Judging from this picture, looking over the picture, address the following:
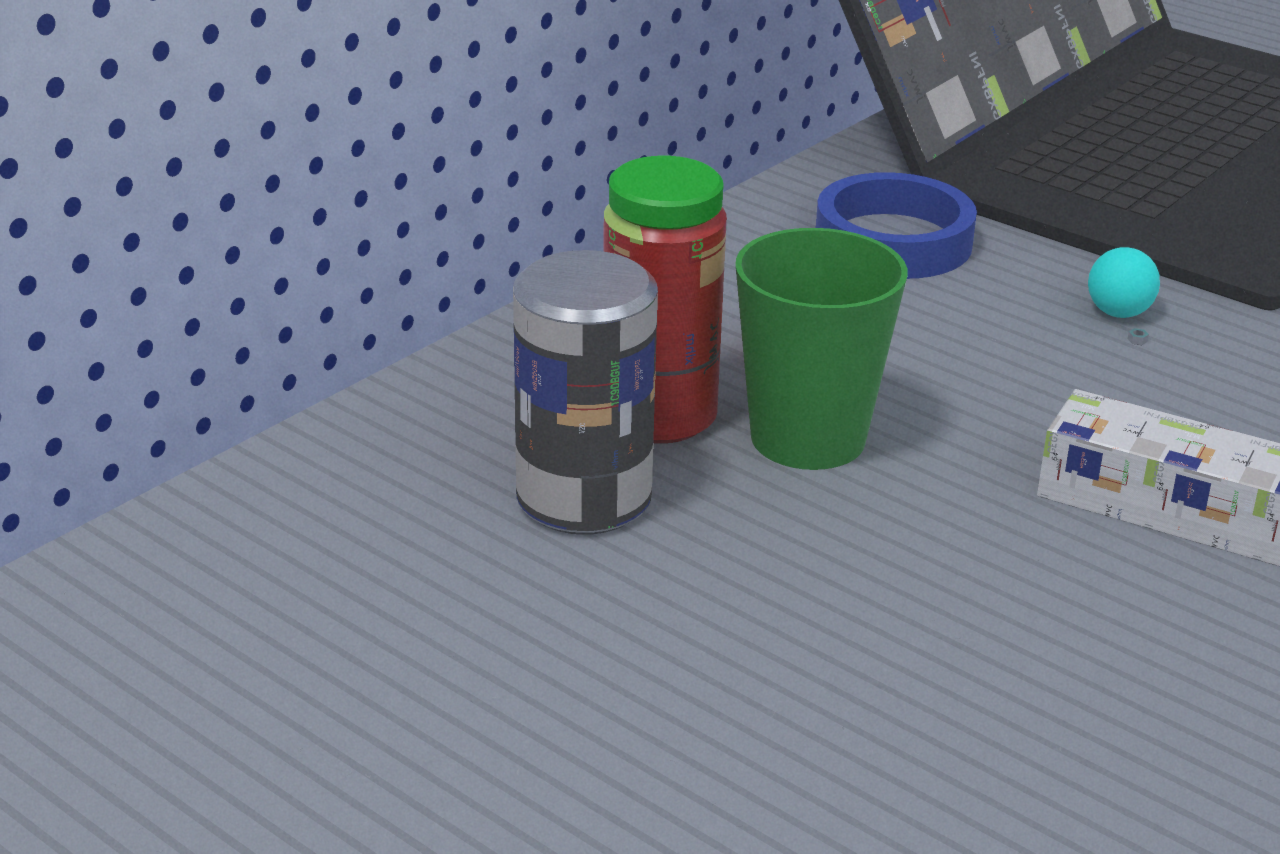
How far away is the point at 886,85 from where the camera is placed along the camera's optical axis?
1.256m

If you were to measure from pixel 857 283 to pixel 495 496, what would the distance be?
0.697ft

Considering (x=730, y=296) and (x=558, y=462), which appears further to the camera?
(x=730, y=296)

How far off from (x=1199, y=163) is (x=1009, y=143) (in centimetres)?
12.2

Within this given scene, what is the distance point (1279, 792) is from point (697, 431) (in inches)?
13.50

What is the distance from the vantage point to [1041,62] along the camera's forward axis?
1378 mm

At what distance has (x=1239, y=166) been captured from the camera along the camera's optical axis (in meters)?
1.296

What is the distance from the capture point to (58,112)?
109.8cm

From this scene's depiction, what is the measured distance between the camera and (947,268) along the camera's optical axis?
1.188 metres

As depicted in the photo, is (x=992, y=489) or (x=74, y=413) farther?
(x=74, y=413)

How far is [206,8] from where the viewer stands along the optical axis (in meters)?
1.152

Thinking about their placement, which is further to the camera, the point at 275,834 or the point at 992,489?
the point at 992,489

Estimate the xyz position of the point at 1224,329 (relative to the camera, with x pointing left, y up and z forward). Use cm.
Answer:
(-33.2, 5.5, 113.8)

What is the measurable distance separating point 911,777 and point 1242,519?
235 millimetres

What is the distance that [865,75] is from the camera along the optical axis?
1741mm

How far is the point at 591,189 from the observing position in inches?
58.92

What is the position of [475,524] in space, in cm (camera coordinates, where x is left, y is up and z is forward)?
(7.9, -4.7, 96.0)
